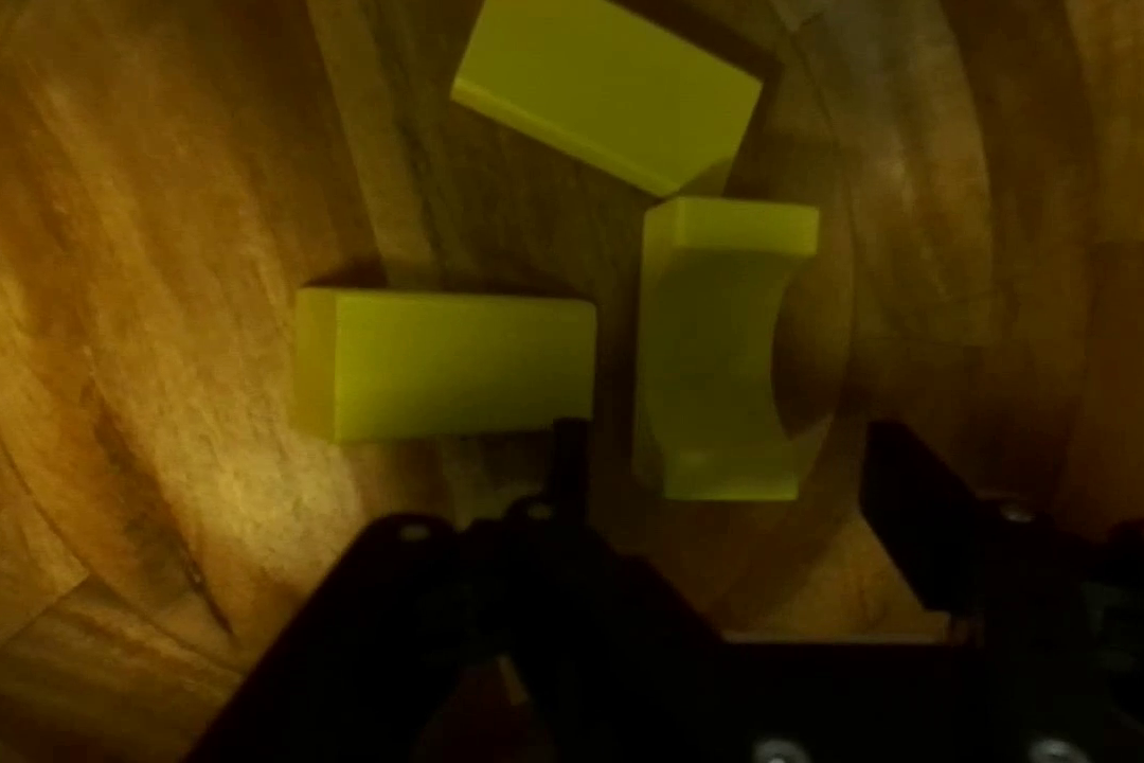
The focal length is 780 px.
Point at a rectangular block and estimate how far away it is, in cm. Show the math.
Location: (461, 367)
Opposite edges: (294, 362), (593, 377)
Size in the image = √((593 − 294)² + (377 − 362)²) = 299 px
Real size ≈ 6.3 cm
Distance from the camera = focal length × real size / size in the image = 780 × 6.3 / 299 = 16.4 cm
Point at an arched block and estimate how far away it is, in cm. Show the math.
Location: (704, 340)
Opposite edges: (728, 200), (728, 500)
Size in the image = 500 − 200 = 300 px
Real size ≈ 6.2 cm
Distance from the camera = focal length × real size / size in the image = 780 × 6.2 / 300 = 16.1 cm
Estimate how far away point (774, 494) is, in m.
0.17
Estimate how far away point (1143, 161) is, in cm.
14.4
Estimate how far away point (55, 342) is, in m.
0.15
